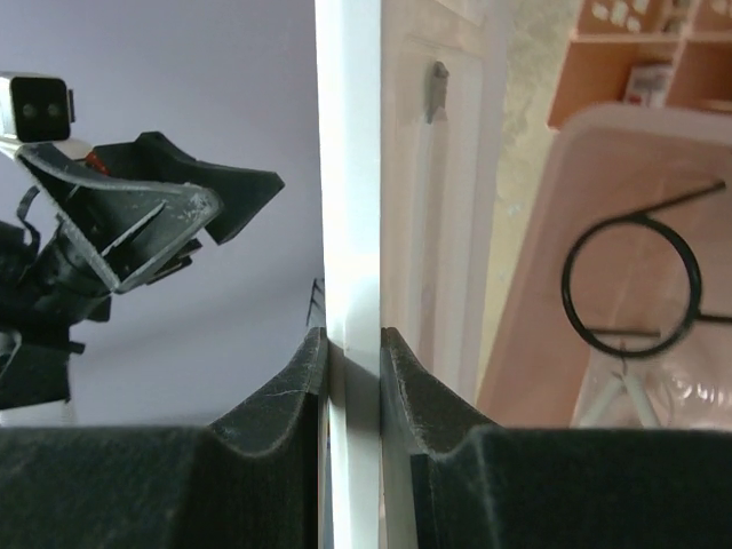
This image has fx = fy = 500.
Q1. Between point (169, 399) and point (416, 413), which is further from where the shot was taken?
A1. The more distant is point (169, 399).

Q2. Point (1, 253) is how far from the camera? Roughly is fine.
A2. 13 in.

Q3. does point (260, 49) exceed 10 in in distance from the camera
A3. yes

